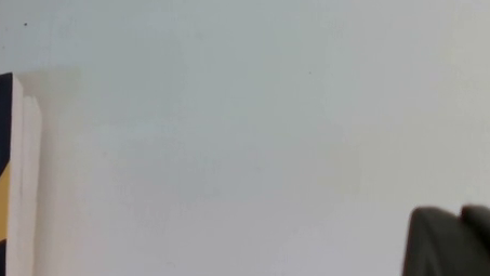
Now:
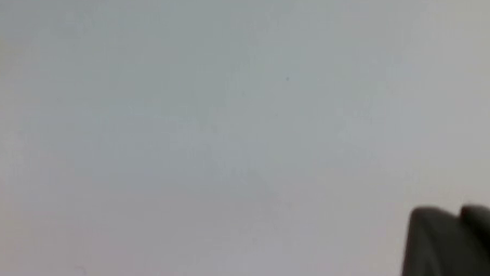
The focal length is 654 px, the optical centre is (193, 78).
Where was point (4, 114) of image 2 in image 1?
[89, 138]
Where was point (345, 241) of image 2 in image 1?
[370, 218]
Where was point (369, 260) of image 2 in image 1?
[390, 231]
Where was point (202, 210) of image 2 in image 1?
[256, 204]
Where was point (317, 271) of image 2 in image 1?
[350, 245]
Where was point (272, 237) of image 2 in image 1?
[313, 221]
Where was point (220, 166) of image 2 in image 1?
[265, 163]
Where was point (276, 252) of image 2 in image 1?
[317, 234]
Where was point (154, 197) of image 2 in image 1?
[217, 198]
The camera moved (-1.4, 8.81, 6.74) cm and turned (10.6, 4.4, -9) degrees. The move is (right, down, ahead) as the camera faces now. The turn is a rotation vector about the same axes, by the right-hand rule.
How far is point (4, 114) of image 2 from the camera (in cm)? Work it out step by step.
Match in image 1: (89, 138)
Lens distortion: small
Without the rotation = (89, 138) rotated by (-10.6, -4.4, 9) degrees = (14, 243)
Disparity in y = 243 - 114 = 129 px
Pixels from centre = 243 - 78 = 165 px
Depth = (focal length × move down - pixels from centre × move ahead) / disparity = (654 × 8.81 - 165 × 6.74) / 129 = (5761.74 - 1112.1) / 129 = 4649.64 / 129 = 36.0 cm
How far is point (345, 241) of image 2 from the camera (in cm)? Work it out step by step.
Match in image 1: (370, 218)
Lens distortion: small
Without the rotation = (370, 218) rotated by (-10.6, -4.4, 9) degrees = (292, 371)
Disparity in y = 371 - 241 = 130 px
Pixels from centre = 371 - 78 = 293 px
Depth = (focal length × move down - pixels from centre × move ahead) / disparity = (654 × 8.81 - 293 × 6.74) / 130 = (5761.74 - 1974.82) / 130 = 3786.92 / 130 = 29.1 cm
